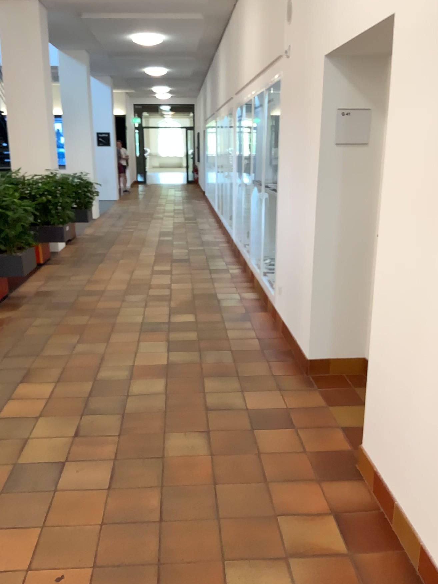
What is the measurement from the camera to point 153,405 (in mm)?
3383

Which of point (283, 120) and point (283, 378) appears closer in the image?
point (283, 378)

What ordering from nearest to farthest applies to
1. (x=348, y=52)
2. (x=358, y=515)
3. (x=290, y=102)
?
(x=358, y=515)
(x=348, y=52)
(x=290, y=102)

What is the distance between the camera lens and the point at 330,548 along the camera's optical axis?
2.17m

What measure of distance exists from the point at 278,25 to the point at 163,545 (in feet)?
14.4

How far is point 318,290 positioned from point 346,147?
3.13 feet

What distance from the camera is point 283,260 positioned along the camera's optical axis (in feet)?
14.6

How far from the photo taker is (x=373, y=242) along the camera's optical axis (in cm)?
366

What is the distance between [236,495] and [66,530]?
768 mm

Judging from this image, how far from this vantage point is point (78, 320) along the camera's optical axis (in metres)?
4.97

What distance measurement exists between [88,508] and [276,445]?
1045 millimetres

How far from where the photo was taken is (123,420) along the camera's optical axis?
318 cm

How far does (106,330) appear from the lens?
186 inches

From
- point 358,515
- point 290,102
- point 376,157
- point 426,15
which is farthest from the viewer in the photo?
point 290,102

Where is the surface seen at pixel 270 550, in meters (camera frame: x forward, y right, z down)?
(2.16, 0.21, 1.04)

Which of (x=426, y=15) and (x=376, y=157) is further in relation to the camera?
(x=376, y=157)

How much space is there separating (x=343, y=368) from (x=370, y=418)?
1331 millimetres

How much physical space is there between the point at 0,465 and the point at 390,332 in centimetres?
202

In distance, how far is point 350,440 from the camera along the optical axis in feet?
9.69

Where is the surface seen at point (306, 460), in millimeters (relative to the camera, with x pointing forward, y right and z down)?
(2776, 450, 872)

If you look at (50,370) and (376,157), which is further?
(50,370)

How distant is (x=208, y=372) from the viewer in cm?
387

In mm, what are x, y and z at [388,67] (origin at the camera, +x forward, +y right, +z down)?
(3269, 1037, -1372)
